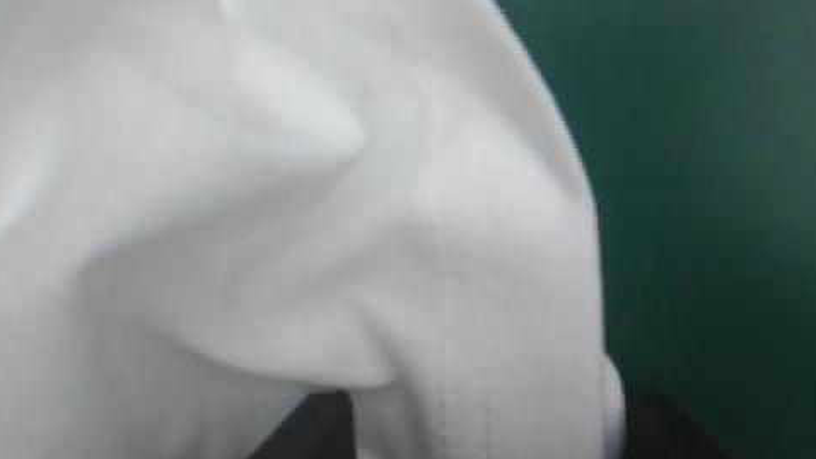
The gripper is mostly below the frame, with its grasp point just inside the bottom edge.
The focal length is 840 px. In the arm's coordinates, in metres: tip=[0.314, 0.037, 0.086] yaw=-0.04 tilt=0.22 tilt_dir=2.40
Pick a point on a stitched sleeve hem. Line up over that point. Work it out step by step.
Stitched sleeve hem: at (473, 374)
Spot straight below the gripper: (480, 453)
Gap right in the picture ≈ -0.002 m
Gap up in the picture ≈ 0.013 m
Picture right, in the arm's axes = (cos(yaw), sin(yaw)) = (cos(-0.04), sin(-0.04)) = (0.999, -0.040)
Picture up, in the arm's axes = (-sin(yaw), cos(yaw)) = (0.040, 0.999)
Move = gap right · picture right + gap up · picture up = -0.002 · (0.999, -0.040) + 0.013 · (0.040, 0.999) = (-0.001, 0.013) m
Target = tip + move = (0.314, 0.037) + (-0.001, 0.013) = (0.313, 0.050) m
Distance to move = √((-0.001)² + 0.013²) = 0.013 m
Lined up already (within 0.02 m)? 0.013 < 0.02, so yes
